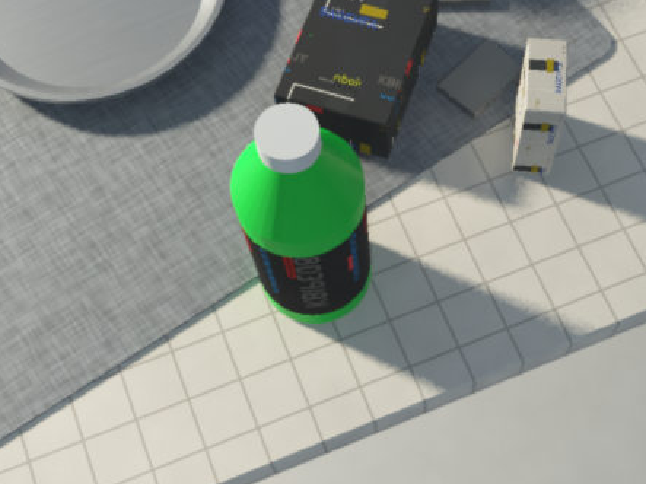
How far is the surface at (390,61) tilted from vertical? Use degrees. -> 90°
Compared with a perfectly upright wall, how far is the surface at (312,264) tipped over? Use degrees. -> 0°
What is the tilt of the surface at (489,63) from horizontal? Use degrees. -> 0°
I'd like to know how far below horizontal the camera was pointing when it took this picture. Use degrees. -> 65°
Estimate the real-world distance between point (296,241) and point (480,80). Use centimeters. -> 22.5 centimeters
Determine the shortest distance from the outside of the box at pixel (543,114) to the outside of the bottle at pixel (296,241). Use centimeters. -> 10.7 centimeters
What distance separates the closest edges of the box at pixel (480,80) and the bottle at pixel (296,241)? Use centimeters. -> 11.2 centimeters
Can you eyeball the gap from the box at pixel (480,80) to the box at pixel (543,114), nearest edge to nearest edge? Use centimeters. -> 1.2 centimeters
